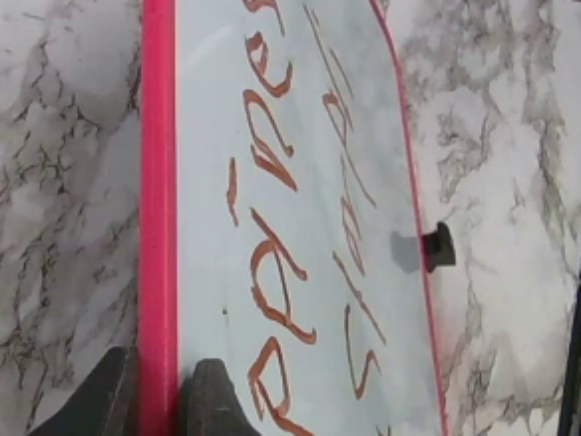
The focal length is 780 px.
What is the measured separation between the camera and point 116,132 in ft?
1.24

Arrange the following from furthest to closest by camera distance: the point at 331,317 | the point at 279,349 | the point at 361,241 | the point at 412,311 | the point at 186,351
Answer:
the point at 412,311, the point at 361,241, the point at 331,317, the point at 279,349, the point at 186,351

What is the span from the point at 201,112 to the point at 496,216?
367 millimetres

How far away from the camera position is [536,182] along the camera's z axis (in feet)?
1.80

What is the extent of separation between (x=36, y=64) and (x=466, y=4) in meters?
0.34

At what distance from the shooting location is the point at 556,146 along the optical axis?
578mm

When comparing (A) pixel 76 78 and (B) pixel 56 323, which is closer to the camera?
(B) pixel 56 323

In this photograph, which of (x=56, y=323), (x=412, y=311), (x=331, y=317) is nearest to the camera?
(x=331, y=317)

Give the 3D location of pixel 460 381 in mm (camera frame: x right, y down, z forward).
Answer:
(93, 91, 439)

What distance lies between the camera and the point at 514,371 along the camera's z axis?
465 millimetres

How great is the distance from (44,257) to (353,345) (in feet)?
0.49

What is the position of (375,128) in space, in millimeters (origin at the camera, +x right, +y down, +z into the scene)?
(37, -40, 366)

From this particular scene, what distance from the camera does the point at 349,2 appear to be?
1.200 feet

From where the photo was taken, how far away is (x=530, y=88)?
58.9 centimetres

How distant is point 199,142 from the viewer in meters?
0.17

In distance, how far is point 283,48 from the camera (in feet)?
0.81

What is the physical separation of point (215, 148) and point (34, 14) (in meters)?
0.24

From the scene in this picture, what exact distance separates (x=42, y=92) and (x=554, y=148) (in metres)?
0.37

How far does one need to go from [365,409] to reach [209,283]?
0.11m

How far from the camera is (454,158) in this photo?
51.1 cm

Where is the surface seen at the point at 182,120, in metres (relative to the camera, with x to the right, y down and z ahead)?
(-0.023, -0.020, 0.163)

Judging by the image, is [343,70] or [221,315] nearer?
[221,315]

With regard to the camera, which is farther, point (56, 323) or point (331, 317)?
point (56, 323)
